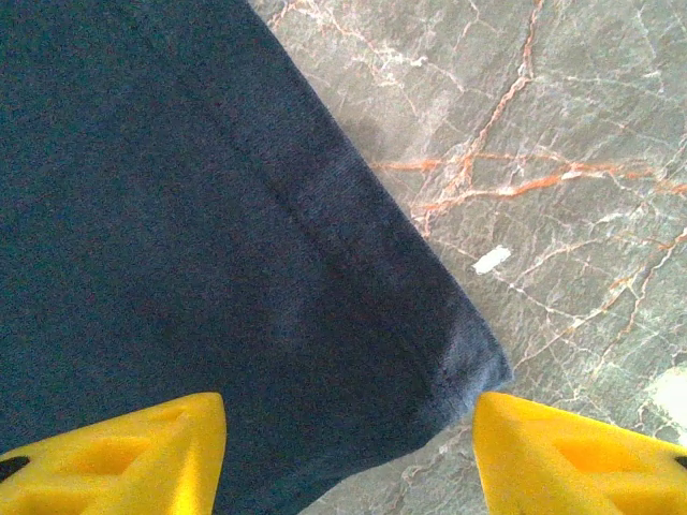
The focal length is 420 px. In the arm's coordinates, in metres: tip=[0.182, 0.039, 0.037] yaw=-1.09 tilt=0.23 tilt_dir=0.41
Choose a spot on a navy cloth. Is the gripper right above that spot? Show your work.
Navy cloth: at (201, 240)
Spot straight below the gripper: (348, 362)
Offset right in the image ~ -0.038 m
Offset up in the image ~ 0.035 m
Image right, in the arm's axes = (cos(yaw), sin(yaw)) = (cos(-1.09), sin(-1.09)) = (0.462, -0.887)
Image up, in the arm's axes = (-sin(yaw), cos(yaw)) = (0.887, 0.462)
Move = offset right * image right + offset up * image up = -0.038 * (0.462, -0.887) + 0.035 * (0.887, 0.462) = (0.013, 0.050) m
New position = tip + move = (0.182, 0.039) + (0.013, 0.050) = (0.195, 0.089) m
Distance to move = sqrt(0.013**2 + 0.050**2) = 0.052 m
Lined up (within 0.02 m)? 0.052 >= 0.02, so no
